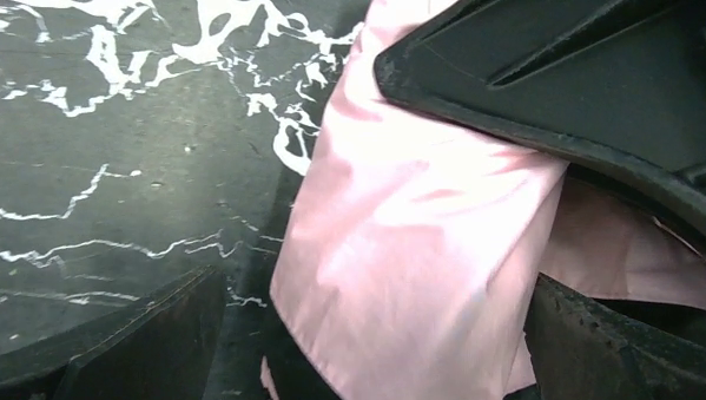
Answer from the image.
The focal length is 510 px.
point (x=575, y=202) or point (x=503, y=242) farther away: point (x=575, y=202)
larger camera distance point (x=258, y=224) or point (x=559, y=343): point (x=258, y=224)
farthest of point (x=226, y=361) and point (x=448, y=151): point (x=226, y=361)
point (x=604, y=223) camera distance (inches): 6
d(point (x=226, y=361), point (x=448, y=151)) (inches): 4
